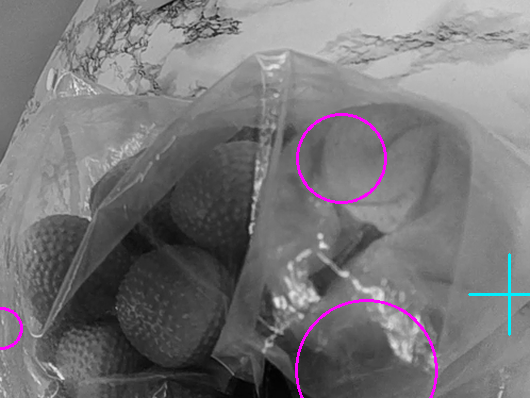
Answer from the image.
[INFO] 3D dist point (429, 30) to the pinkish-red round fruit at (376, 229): 4 in
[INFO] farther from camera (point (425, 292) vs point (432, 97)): point (432, 97)
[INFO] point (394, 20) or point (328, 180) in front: point (328, 180)
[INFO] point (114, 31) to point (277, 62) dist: 11 in
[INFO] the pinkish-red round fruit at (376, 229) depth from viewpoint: 3 in
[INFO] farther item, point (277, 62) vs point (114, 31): point (114, 31)
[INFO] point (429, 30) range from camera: 5 in
